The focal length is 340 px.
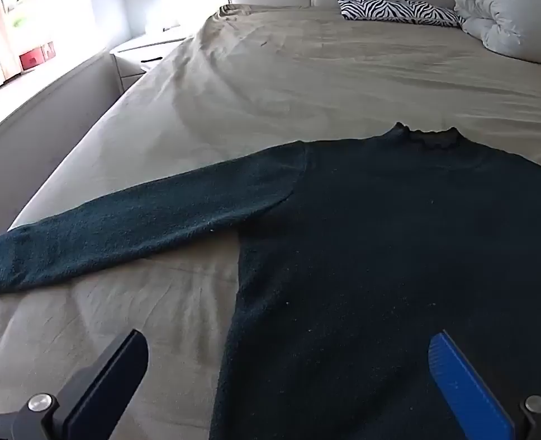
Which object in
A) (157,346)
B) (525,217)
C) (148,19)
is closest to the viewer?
(157,346)

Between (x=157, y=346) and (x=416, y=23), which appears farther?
(x=416, y=23)

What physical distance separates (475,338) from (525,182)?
277 mm

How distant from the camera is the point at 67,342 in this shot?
0.265 metres

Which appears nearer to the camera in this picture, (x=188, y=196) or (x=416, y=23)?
(x=188, y=196)

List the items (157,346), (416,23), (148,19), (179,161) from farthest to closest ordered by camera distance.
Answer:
(148,19) > (416,23) > (179,161) > (157,346)

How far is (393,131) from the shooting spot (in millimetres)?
475

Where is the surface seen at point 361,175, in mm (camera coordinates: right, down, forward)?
(108, -53, 394)

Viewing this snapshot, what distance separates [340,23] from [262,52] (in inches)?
21.45

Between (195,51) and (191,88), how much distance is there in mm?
327

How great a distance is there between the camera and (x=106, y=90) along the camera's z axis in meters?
1.572

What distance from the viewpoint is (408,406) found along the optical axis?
206mm

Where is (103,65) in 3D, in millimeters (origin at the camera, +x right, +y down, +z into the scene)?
(-883, -808, 1509)

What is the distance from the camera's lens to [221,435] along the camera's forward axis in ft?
0.664

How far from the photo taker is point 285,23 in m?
1.192

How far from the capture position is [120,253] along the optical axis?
0.318 meters

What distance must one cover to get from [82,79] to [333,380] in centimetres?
169.9

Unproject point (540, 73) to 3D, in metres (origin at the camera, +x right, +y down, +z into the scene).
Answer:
(0.881, -0.495, 0.790)

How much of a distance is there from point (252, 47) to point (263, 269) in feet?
2.722

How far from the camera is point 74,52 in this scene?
155.8 cm

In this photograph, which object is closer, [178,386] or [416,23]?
[178,386]

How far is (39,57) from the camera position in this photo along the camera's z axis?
4.895ft

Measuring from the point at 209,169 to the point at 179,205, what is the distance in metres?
0.076
